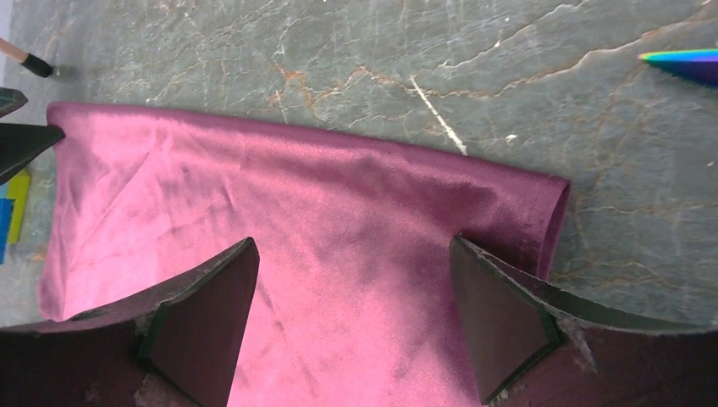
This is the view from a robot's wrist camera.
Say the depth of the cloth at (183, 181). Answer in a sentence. The camera is 27.0 cm from the cloth at (183, 181).
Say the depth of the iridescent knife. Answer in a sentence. The camera is 11.3 cm from the iridescent knife.
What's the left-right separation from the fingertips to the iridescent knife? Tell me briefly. Roughly 10.5 cm right.
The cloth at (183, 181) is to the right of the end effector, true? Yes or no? no
